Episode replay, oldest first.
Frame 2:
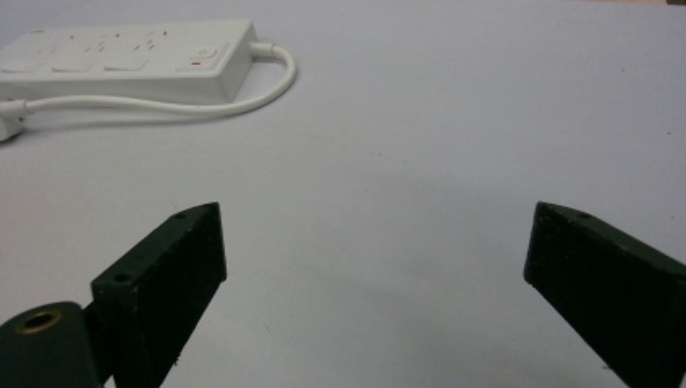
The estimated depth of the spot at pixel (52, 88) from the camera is 25.5 cm.
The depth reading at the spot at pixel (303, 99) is 24.6 cm.
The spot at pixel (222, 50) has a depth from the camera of 24.9 cm.
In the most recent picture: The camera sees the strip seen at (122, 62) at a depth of 25.5 cm.
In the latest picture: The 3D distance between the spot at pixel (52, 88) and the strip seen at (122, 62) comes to 5.4 cm.
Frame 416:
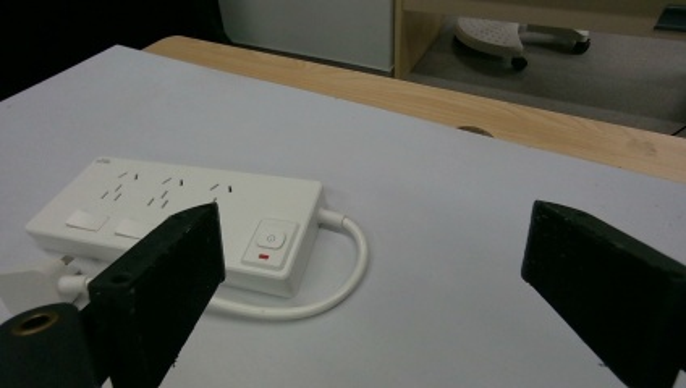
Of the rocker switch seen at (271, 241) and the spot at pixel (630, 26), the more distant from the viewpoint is the spot at pixel (630, 26).
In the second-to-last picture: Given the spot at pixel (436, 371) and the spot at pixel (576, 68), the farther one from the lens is the spot at pixel (576, 68).
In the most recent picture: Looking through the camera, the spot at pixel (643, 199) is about 26.3 cm away.
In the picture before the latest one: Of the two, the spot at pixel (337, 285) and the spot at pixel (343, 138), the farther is the spot at pixel (343, 138).
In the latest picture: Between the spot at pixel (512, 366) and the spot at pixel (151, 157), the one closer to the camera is the spot at pixel (512, 366).
